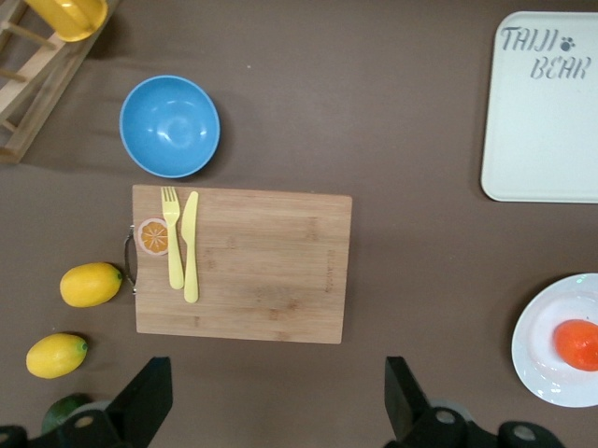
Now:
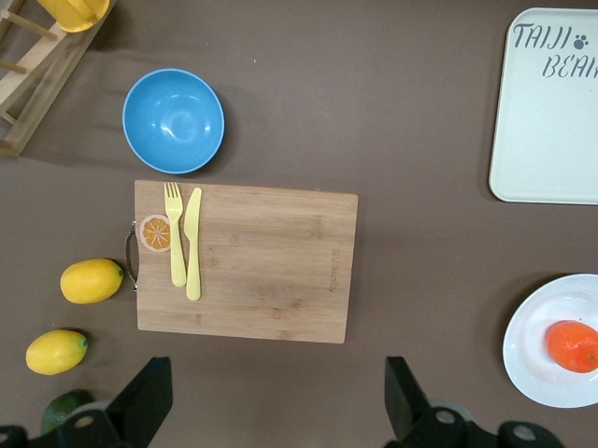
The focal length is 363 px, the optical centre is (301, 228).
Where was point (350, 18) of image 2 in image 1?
[342, 23]
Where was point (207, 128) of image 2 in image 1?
[203, 133]
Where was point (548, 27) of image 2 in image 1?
[535, 30]
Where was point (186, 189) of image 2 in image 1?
[183, 192]
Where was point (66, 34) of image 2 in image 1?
[65, 43]
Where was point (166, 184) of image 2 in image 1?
[163, 188]
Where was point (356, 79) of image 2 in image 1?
[348, 83]
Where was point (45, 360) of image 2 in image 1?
[45, 364]
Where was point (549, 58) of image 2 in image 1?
[537, 60]
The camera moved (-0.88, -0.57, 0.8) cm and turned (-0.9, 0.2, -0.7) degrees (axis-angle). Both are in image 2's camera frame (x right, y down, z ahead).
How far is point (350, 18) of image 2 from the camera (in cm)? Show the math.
Match in image 1: (342, 23)
Lens distortion: small
Without the rotation = (342, 23) rotated by (0.9, -0.2, 0.7) degrees = (344, 16)
Shift in x = 344 - 350 = -6 px, too small to triangulate
Depth ≈ 50.0 cm
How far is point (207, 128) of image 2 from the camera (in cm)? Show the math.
Match in image 1: (203, 133)
Lens distortion: small
Without the rotation = (203, 133) rotated by (0.9, -0.2, 0.7) degrees = (202, 126)
Shift in x = 202 - 207 = -5 px, too small to triangulate
Depth ≈ 51.2 cm
